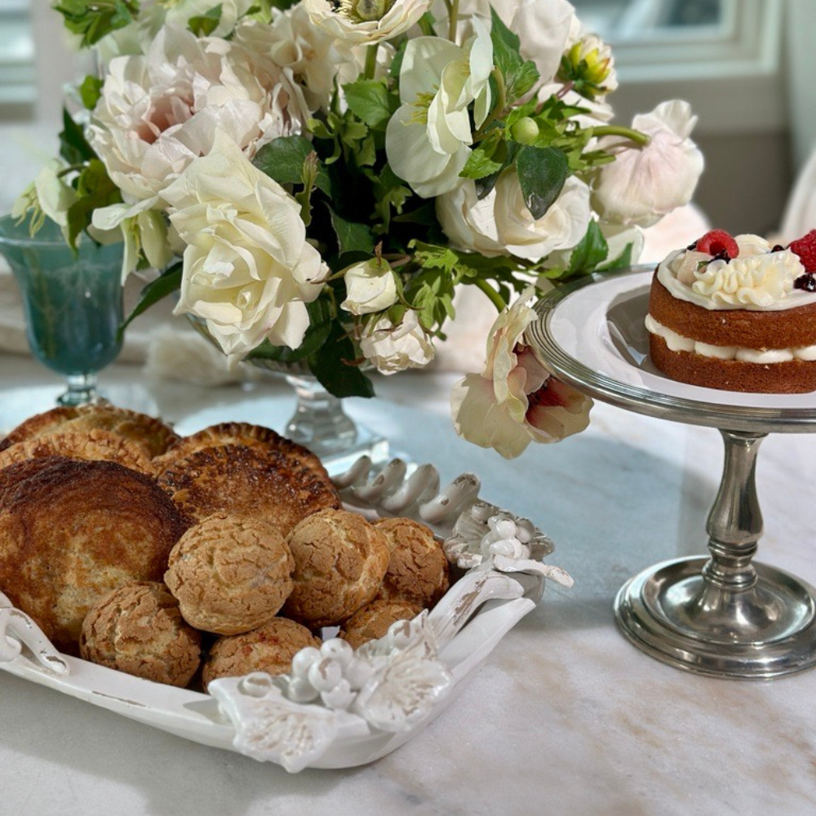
Find the true width of the cake stand tall stem @ 735,516.
A: 31 mm
B: 56 mm
C: 101 mm
A
Guess the length of the white rose @ 242,253.
A: 64 mm
B: 34 mm
C: 120 mm
C
In the real world which is larger: the green leaf @ 511,60 or the cake stand tall stem @ 735,516?
A: the green leaf
B: the cake stand tall stem
B
Checking: how far is the white rose @ 242,253 from the cake stand tall stem @ 735,516?
A: 327 mm
B: 1070 mm
C: 591 mm
A
